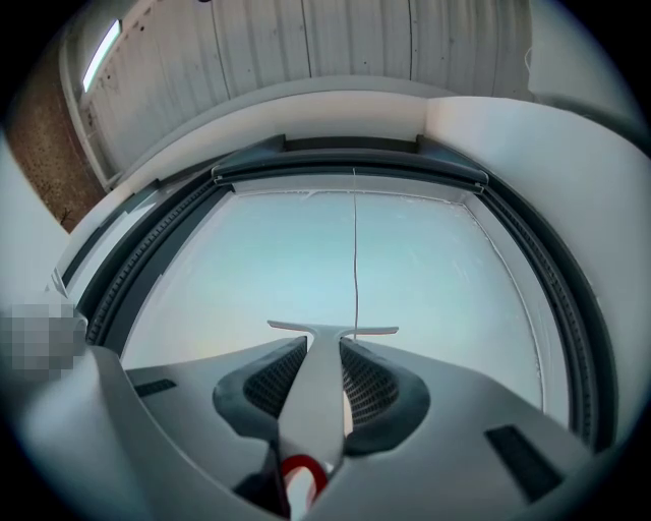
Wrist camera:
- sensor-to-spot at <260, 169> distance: 0.373 m
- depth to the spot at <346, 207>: 0.365 m
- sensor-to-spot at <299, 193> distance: 0.431 m
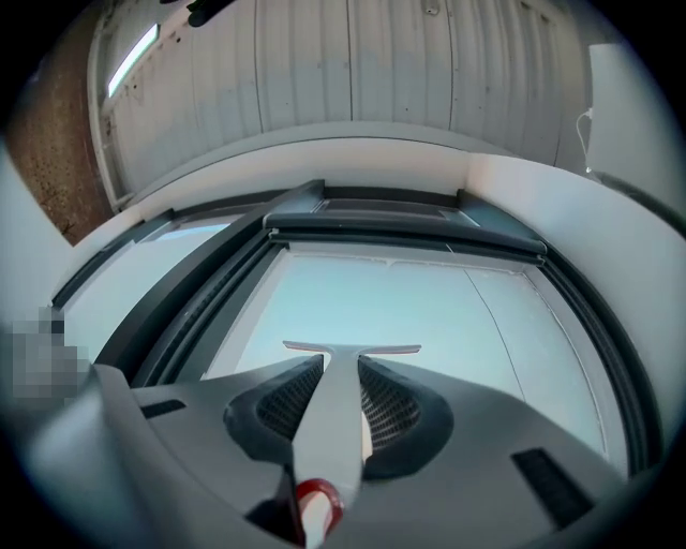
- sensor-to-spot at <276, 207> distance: 0.460 m
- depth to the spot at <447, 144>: 0.771 m
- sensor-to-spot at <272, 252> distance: 0.391 m
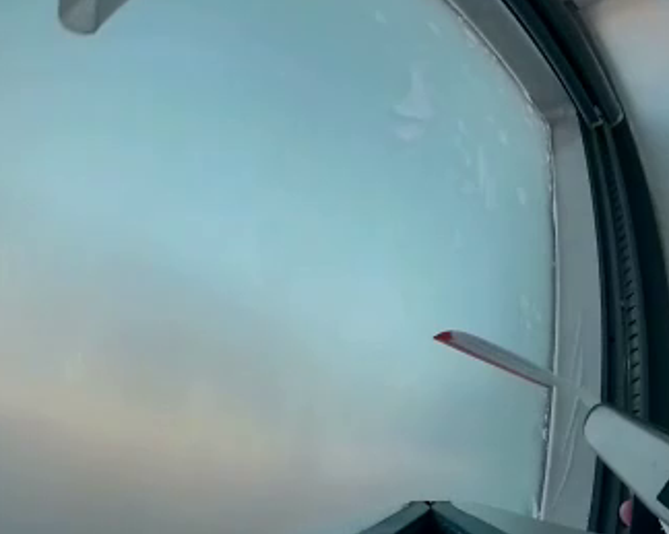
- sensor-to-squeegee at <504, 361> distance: 0.207 m
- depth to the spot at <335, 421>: 0.133 m
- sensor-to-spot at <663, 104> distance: 0.344 m
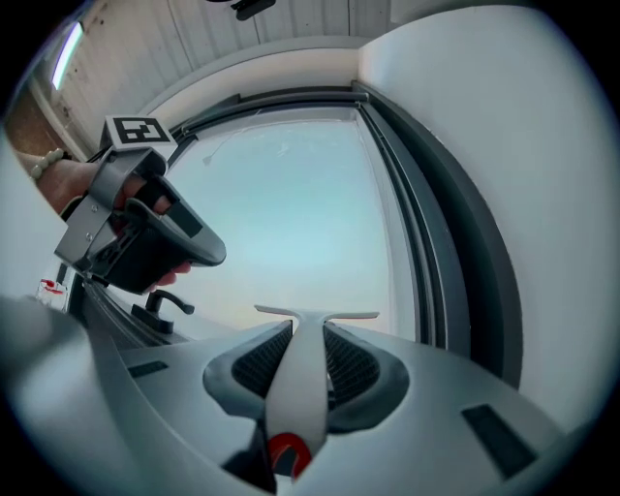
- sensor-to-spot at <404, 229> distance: 0.170 m
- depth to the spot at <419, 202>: 0.145 m
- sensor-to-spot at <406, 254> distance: 0.162 m
